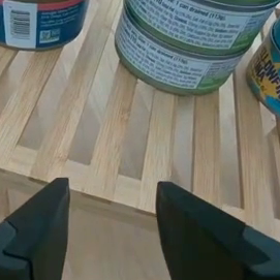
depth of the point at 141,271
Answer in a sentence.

The depth of the point at 141,271 is 31.7 centimeters.

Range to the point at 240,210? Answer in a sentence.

From the lens, the point at 240,210 is about 17.8 centimeters away.

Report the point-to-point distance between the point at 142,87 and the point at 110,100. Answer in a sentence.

Going straight from the point at 142,87 to the point at 110,100 covers 3.0 centimeters.

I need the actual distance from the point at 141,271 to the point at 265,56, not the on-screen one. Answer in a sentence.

The distance of the point at 141,271 from the point at 265,56 is about 21.2 centimeters.

